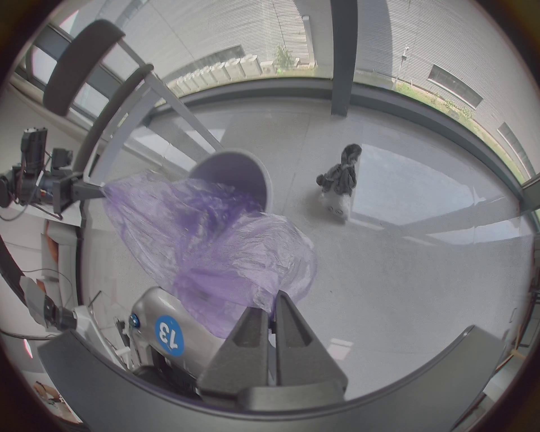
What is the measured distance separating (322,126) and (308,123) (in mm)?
54

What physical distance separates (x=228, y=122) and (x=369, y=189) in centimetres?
67.2

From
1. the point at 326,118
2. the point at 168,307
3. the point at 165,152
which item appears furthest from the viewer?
the point at 165,152

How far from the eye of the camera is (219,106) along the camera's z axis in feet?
2.190

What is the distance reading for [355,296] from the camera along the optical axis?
1.188 ft

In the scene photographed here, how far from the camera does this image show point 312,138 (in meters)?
0.478

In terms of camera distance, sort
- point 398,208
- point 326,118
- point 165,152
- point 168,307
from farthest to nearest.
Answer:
point 165,152 > point 326,118 > point 398,208 > point 168,307

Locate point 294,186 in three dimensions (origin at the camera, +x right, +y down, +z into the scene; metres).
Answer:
(0.085, -0.100, 0.470)

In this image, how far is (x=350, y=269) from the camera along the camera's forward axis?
1.253 feet

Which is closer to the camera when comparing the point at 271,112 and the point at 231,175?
the point at 231,175

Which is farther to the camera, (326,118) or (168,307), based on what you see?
(326,118)

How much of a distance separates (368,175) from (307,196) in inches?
8.51

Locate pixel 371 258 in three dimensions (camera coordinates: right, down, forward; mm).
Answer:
(307, 125, 369)

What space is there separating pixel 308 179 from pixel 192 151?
58.1 cm

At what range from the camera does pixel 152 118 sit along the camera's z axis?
2.959 feet

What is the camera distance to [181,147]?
0.680 m

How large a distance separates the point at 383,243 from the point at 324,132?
0.427 metres

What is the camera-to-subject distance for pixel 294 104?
0.532 meters

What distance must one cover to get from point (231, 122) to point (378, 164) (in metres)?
0.644

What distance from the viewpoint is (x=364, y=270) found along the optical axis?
1.212ft

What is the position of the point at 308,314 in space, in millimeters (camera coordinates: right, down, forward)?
(123, 301, 388)

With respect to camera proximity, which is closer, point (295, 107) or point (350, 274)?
point (350, 274)

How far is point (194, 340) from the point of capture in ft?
0.706
